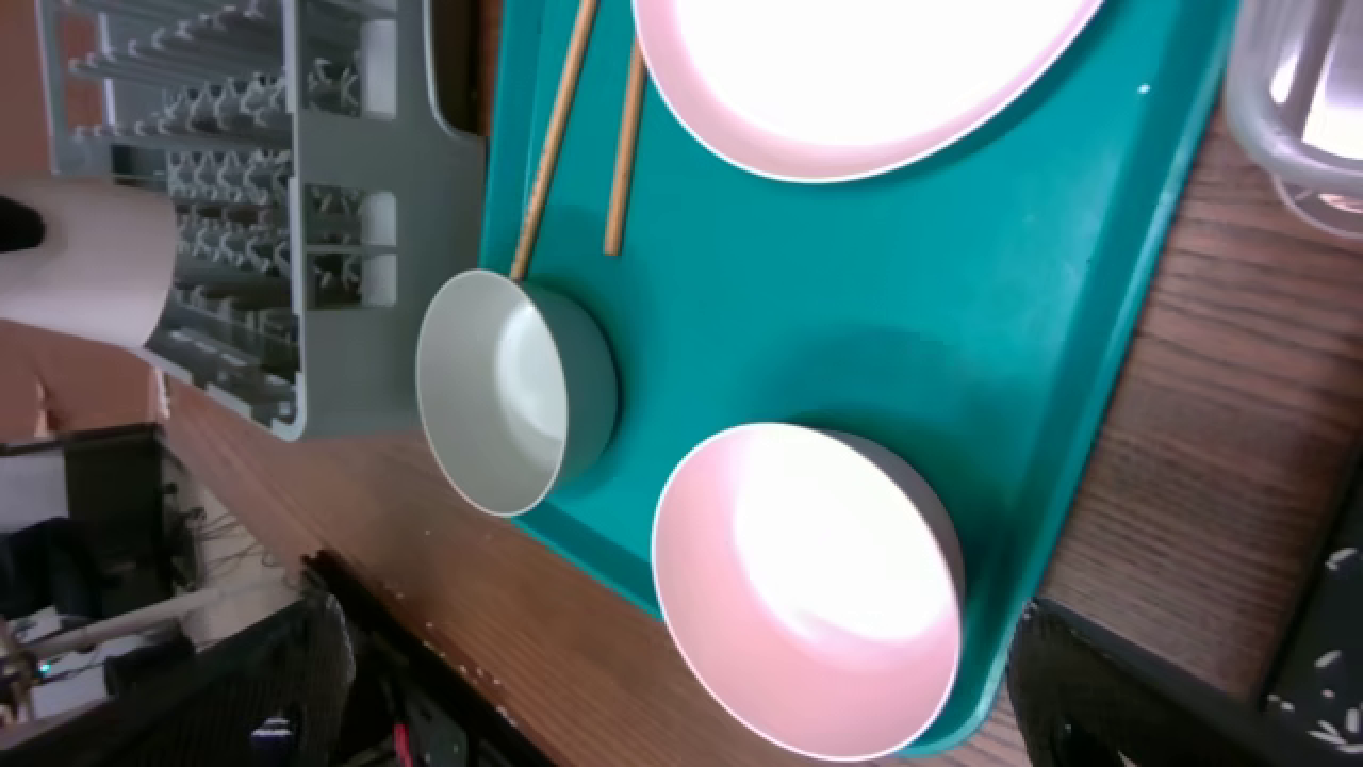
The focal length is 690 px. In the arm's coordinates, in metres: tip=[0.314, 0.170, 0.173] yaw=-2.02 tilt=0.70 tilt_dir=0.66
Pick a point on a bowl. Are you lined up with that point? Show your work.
Bowl: pixel (806, 550)
Spot straight below the gripper: (991, 427)
Offset right in the image ≈ -0.065 m
Offset up in the image ≈ -0.058 m
Image right, in the arm's axes = (cos(yaw), sin(yaw)) = (cos(-2.02), sin(-2.02)) = (-0.434, -0.901)
Image up, in the arm's axes = (-sin(yaw), cos(yaw)) = (0.901, -0.434)
Move = offset right · image right + offset up · image up = -0.065 · (-0.434, -0.901) + (-0.058) · (0.901, -0.434) = (-0.024, 0.084) m
Goal = tip + move = (0.314, 0.170) + (-0.024, 0.084) = (0.290, 0.254) m
Distance to move = √((-0.024)² + 0.084²) = 0.087 m
Lined up (within 0.02 m)? 0.087 ≥ 0.02, so no
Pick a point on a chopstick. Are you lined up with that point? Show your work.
Chopstick: pixel (565, 105)
Spot straight below the gripper: (991, 427)
Offset right in the image ≈ -0.206 m
Offset up in the image ≈ 0.136 m
Image right, in the arm's axes = (cos(yaw), sin(yaw)) = (cos(-2.02), sin(-2.02)) = (-0.434, -0.901)
Image up, in the arm's axes = (-sin(yaw), cos(yaw)) = (0.901, -0.434)
Move = offset right · image right + offset up · image up = -0.206 · (-0.434, -0.901) + 0.136 · (0.901, -0.434) = (0.212, 0.127) m
Goal = tip + move = (0.314, 0.170) + (0.212, 0.127) = (0.526, 0.297) m
Distance to move = √(0.212² + 0.127²) = 0.247 m
Lined up (within 0.02 m)? 0.247 ≥ 0.02, so no
